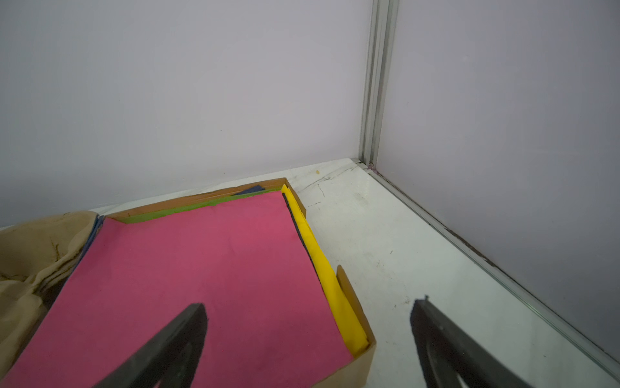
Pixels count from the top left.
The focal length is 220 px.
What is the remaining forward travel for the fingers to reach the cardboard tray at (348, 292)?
5.3cm
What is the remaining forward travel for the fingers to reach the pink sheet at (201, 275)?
6.7cm
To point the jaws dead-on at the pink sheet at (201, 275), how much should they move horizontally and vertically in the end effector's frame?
Left 8.7cm and down 5.2cm
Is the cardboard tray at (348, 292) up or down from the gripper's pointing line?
Down
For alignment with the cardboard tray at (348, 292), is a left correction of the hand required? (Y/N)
N
